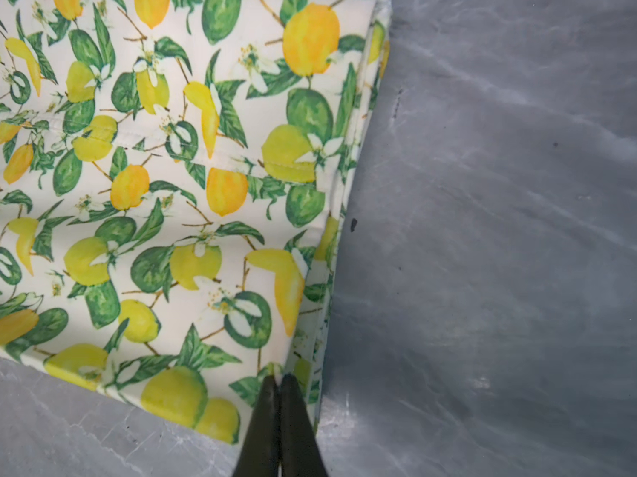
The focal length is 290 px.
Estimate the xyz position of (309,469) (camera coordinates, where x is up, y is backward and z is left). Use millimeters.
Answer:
(-45, -62, 2)

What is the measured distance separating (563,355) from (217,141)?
168 millimetres

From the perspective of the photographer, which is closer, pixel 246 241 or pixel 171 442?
pixel 246 241

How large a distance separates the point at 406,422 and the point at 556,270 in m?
0.083

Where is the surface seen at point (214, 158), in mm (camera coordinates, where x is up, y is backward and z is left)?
(38, -137, 53)

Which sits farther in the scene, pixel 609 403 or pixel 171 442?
pixel 171 442

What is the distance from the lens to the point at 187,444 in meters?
0.144

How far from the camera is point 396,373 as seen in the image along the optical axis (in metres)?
0.132

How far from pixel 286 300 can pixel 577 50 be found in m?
0.148

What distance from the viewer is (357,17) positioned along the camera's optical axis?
0.116 m

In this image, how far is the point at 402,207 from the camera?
0.439 ft

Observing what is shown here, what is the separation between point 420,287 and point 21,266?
7.66 inches

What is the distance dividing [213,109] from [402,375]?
14.4 centimetres

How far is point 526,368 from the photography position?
0.127m

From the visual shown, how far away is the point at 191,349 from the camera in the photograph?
0.107 m

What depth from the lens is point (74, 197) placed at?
141 millimetres

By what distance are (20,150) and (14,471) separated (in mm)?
187

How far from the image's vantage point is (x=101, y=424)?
152 millimetres

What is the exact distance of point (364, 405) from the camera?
0.439ft

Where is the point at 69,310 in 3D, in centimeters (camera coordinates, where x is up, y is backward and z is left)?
(-3.2, -12.0, 11.6)
